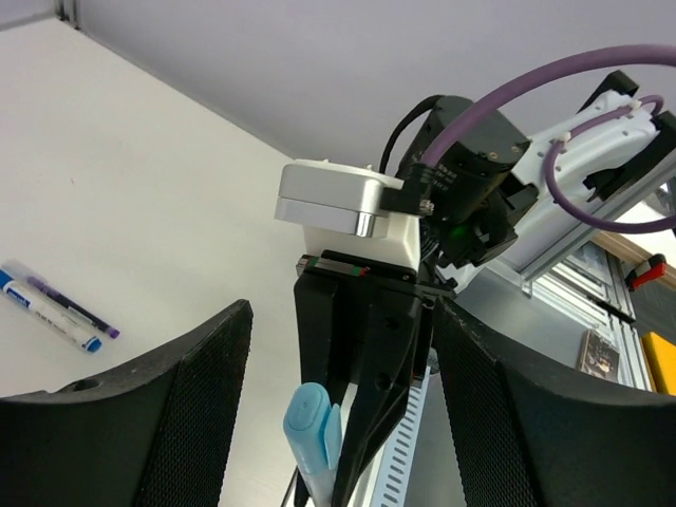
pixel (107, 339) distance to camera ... 17.4 in.
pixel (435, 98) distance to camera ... 9.6 in.
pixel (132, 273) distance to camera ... 19.6 in.
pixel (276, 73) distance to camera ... 29.0 in.
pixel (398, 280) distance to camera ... 8.0 in.
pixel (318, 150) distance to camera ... 32.1 in.
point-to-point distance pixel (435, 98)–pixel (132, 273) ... 16.4 in.
